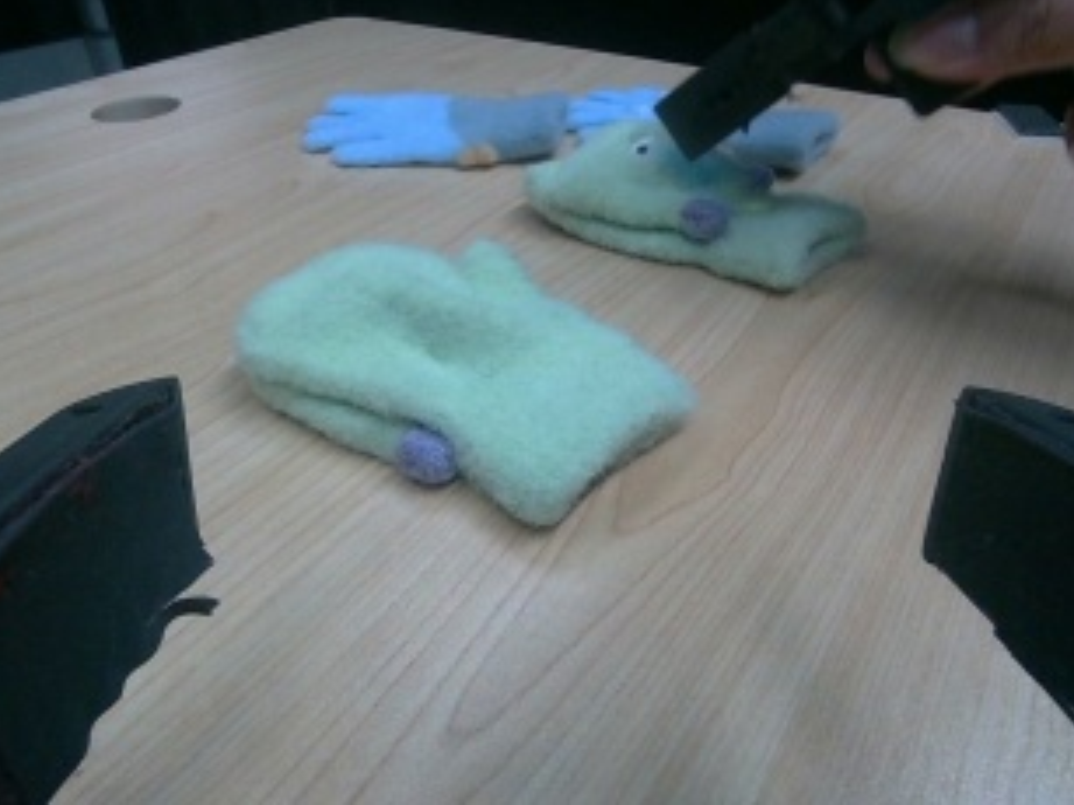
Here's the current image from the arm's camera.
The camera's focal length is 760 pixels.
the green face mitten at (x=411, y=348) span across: 108 millimetres
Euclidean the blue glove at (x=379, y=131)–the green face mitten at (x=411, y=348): 210 millimetres
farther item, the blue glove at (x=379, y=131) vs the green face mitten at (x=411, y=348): the blue glove
